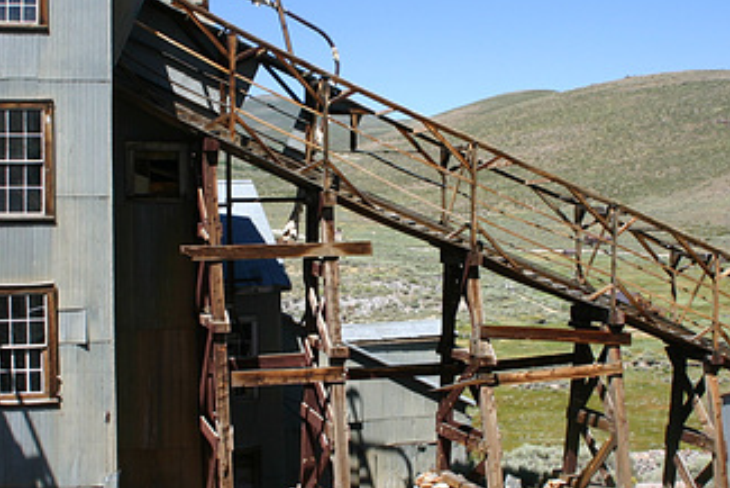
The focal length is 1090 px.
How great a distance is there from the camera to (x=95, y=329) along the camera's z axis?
15.2m

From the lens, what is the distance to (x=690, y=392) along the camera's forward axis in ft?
63.1

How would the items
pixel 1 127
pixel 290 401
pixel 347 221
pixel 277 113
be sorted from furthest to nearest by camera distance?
pixel 347 221
pixel 290 401
pixel 277 113
pixel 1 127

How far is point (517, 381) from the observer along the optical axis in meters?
18.0

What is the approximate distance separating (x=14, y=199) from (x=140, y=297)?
2808 millimetres

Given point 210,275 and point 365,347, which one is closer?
point 210,275

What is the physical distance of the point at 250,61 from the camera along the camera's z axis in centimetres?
1737

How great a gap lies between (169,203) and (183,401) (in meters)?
3.15

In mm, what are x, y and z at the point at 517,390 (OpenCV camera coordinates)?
(5178, 4972, 37313)

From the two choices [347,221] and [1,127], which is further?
[347,221]

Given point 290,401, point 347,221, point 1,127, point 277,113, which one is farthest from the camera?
point 347,221

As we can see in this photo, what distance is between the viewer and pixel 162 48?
16.9 meters

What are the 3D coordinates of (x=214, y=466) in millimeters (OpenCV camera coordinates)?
(-2297, 3389, 16489)

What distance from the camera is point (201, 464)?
1724 centimetres

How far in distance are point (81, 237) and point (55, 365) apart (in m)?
1.83

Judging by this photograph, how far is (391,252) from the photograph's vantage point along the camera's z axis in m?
66.0

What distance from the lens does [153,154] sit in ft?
55.4

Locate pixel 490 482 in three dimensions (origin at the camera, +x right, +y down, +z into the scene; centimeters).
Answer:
(204, 387, 1779)

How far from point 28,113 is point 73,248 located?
6.52 feet

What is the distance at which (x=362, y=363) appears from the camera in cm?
2054

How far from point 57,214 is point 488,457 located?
25.6 feet

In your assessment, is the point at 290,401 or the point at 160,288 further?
the point at 290,401

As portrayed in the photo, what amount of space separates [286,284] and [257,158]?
15.4 feet
